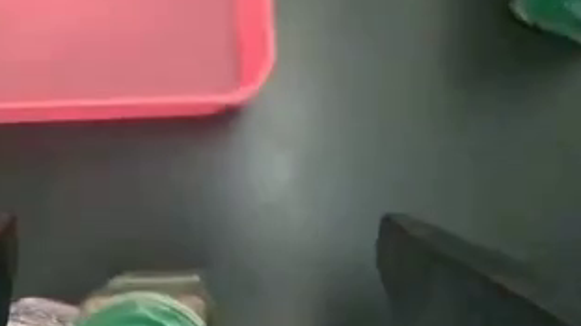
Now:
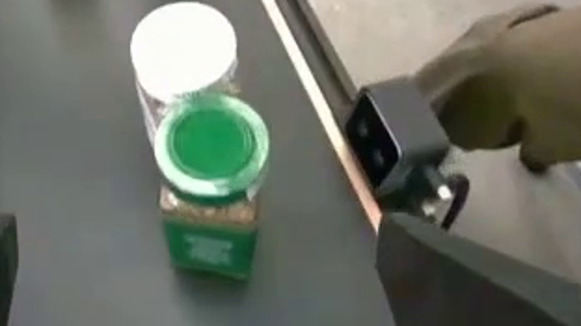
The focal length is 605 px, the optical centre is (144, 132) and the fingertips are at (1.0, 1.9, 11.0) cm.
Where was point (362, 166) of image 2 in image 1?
out of view
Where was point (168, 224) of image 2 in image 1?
out of view
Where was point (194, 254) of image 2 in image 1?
[578, 4]
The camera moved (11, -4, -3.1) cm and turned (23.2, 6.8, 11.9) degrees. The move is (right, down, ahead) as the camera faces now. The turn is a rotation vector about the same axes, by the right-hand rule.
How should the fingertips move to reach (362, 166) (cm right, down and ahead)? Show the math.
In image 1: out of view, so can't triangulate
Depth ≈ 32.2 cm
Right of the camera = (x - centre x) * depth / focal length = (362 - 144) * 32.2 / 605 = 11.6 cm
Down from the camera = (y - centre y) * depth / focal length = (166 - 132) * 32.2 / 605 = 1.8 cm
From the fingertips = (right, down, depth) - fingertips = (11.6, 1.8, 32.2) - (1.0, 1.9, 11.0) = (10.6, -0.1, 21.2) cm
If I closed now, would that point be between the fingertips? no
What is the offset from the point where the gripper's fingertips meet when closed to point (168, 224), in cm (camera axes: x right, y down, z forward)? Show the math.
In image 1: out of view, so can't triangulate
Depth ≈ 26.0 cm
Right of the camera = (x - centre x) * depth / focal length = (168 - 144) * 26.0 / 605 = 1.0 cm
Down from the camera = (y - centre y) * depth / focal length = (224 - 132) * 26.0 / 605 = 4.0 cm
From the fingertips = (right, down, depth) - fingertips = (1.0, 4.0, 26.0) - (1.0, 1.9, 11.0) = (0.0, 2.1, 15.0) cm
If I closed now, would that point be between the fingertips? no
